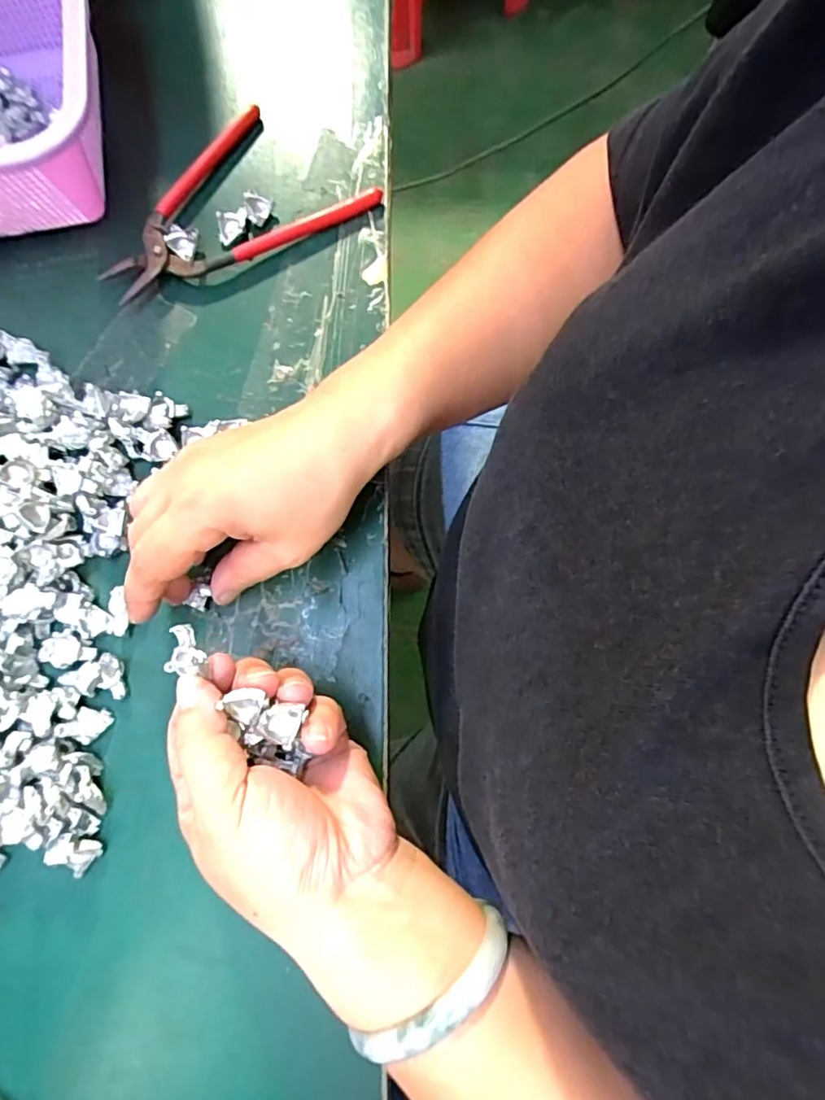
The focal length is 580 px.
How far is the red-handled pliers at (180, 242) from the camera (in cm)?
35.2
